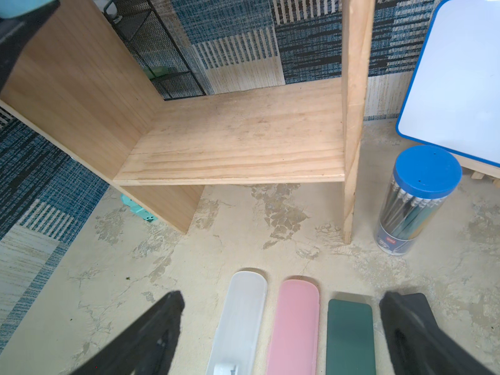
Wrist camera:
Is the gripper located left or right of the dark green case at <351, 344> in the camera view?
Left.
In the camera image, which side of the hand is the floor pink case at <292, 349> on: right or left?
Right.
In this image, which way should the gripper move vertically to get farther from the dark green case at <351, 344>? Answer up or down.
Up.
